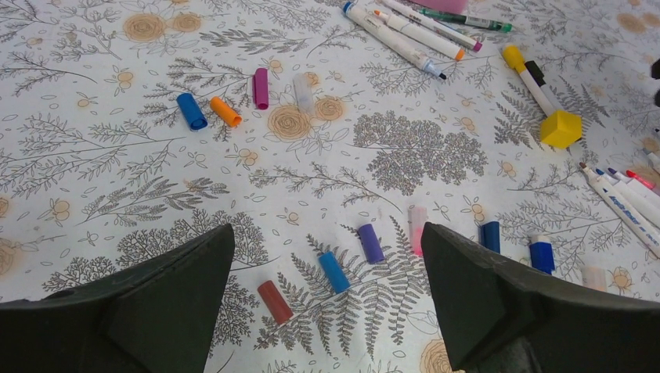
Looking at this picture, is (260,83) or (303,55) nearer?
(260,83)

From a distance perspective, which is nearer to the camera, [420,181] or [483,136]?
[420,181]

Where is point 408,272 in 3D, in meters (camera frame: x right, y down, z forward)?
(0.062, 0.069, 0.267)

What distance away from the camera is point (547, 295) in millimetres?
67

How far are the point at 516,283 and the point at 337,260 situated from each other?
0.631 ft

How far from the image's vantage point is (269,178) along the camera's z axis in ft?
0.940

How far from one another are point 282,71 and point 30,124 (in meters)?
0.219

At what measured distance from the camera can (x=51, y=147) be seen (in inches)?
10.74

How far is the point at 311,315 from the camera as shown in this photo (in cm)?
24.4

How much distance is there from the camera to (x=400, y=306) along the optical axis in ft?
0.836

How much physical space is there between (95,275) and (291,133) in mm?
187

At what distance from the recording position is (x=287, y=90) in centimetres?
32.9

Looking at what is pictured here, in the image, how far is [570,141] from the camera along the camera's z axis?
330 mm

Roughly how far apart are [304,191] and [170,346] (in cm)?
19.9

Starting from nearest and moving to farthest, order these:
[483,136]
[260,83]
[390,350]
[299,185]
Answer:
[390,350]
[299,185]
[260,83]
[483,136]

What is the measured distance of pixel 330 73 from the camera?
346 millimetres

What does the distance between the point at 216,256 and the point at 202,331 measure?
2.7cm

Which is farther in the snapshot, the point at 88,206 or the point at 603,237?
the point at 603,237

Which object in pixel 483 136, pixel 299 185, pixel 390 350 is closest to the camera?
pixel 390 350

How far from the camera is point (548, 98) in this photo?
361 millimetres

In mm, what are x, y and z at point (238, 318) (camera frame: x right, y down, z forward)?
(-65, 94, 237)

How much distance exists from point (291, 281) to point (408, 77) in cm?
24.1

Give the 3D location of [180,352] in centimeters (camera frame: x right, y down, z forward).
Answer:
(-4.4, 4.8, 9.7)
